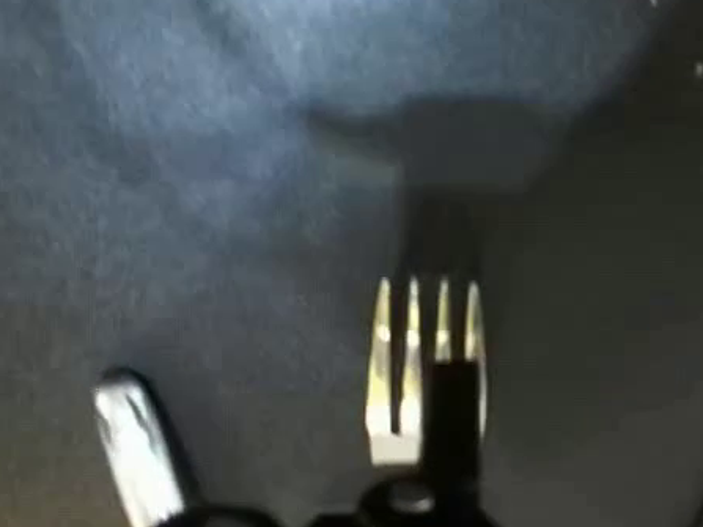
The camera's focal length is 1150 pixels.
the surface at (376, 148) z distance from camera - 0.231 m
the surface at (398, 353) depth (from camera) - 0.244 m
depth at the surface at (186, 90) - 0.231 m
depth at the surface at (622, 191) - 0.229 m
